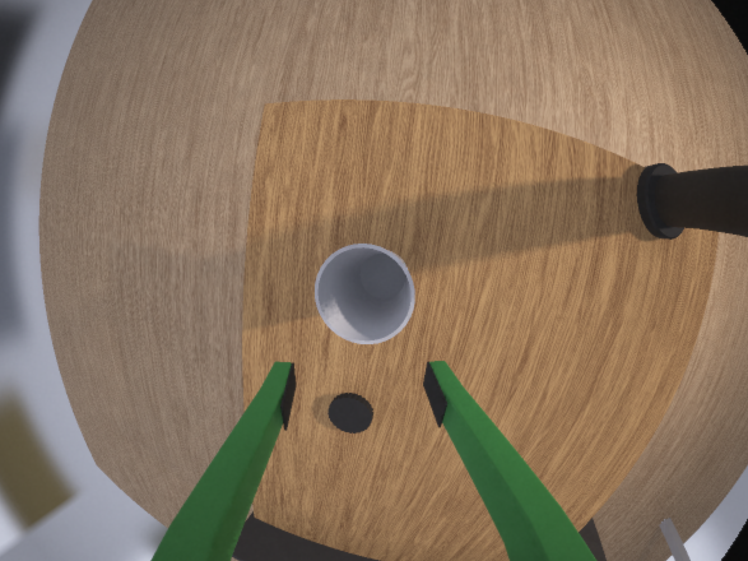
How far must the arm move sideways so the gripper is aligned with the cup in centimetres?
right by 1.6 cm

Fingertips to the cap: how far in centimetres?
25.3 cm

Distance of the cup from the lens in centimetres?
30.8 cm

What's the forward offset of the spot at 393,508 from the fingertips along the tool axis in centimetres?
13.3 cm

The spot at 469,332 within 40 cm of the fingers' ends?
yes

please estimate depth for the spot at 319,411
Use centimetres.
37.0 cm

vertical offset of the spot at 393,508 from the tool axis in the gripper frame in centimetres?
down by 38.8 cm

